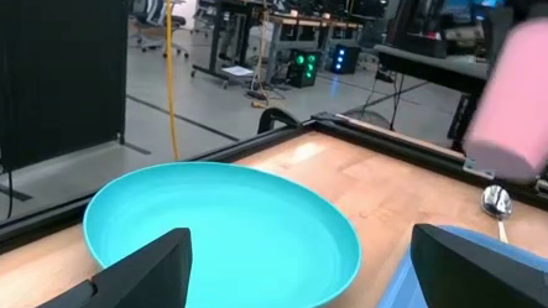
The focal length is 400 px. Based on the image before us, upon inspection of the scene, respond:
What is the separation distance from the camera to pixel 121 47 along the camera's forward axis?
251.6 cm

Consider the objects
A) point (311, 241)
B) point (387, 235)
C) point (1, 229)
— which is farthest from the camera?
point (387, 235)

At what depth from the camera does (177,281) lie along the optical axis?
9.1cm

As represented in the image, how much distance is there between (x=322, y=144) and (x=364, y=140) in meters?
0.09

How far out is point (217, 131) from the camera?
3.29m

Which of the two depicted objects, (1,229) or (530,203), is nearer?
(1,229)

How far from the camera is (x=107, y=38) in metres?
2.39

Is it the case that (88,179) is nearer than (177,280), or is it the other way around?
(177,280)

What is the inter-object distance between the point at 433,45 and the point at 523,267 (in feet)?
4.17

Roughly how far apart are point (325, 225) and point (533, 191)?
44.3 centimetres

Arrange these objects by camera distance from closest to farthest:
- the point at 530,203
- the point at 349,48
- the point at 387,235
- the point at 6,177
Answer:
the point at 387,235
the point at 530,203
the point at 6,177
the point at 349,48

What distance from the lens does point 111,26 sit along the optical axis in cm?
239.6

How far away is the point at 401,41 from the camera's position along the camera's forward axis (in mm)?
1293

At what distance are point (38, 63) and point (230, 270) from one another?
6.990 feet

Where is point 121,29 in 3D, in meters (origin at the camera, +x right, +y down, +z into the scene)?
(-0.943, -0.773, 2.472)

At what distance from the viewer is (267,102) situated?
4.35 meters

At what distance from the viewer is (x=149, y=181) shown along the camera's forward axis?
1.388 ft

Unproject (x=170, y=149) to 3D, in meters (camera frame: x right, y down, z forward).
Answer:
(-0.735, -0.034, 2.815)

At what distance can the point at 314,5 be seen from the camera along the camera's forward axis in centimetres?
493.4

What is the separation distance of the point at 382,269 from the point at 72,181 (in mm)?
2133

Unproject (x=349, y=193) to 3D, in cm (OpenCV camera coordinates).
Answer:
(10.5, 5.6, 56.0)

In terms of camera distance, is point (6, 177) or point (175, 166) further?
point (6, 177)

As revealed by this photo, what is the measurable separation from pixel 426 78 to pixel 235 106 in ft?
9.66
